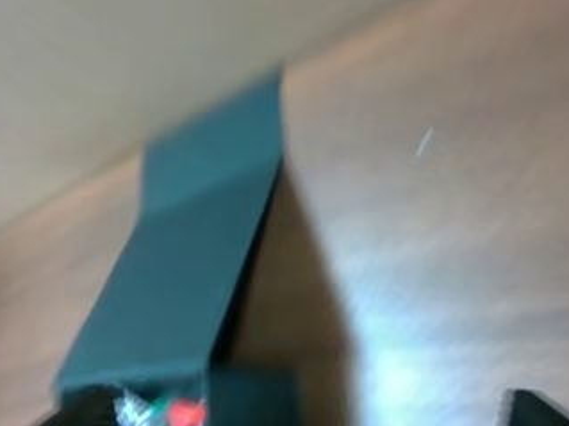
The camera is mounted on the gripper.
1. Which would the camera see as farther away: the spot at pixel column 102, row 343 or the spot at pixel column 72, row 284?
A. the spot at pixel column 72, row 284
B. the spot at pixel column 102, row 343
A.
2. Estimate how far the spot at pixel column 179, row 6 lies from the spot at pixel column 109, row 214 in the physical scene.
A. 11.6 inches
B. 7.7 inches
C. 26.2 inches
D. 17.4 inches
A.
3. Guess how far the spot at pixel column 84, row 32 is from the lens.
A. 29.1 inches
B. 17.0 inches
B.
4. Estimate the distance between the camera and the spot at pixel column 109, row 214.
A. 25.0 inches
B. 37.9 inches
A.
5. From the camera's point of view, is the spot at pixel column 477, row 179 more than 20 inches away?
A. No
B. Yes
A.
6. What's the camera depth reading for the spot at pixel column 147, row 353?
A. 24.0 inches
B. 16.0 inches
B.
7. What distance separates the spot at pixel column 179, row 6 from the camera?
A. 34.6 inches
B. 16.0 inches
B.
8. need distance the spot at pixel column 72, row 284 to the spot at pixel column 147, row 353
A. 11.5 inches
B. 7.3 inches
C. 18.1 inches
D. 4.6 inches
A.
